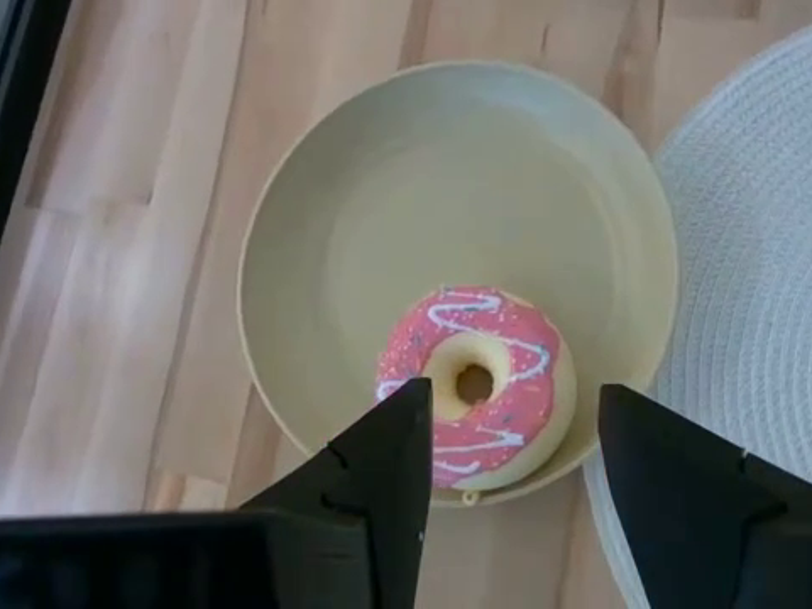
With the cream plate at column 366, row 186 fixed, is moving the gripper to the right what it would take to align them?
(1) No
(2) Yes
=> (1) No
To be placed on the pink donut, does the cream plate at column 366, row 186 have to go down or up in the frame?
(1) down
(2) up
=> (1) down
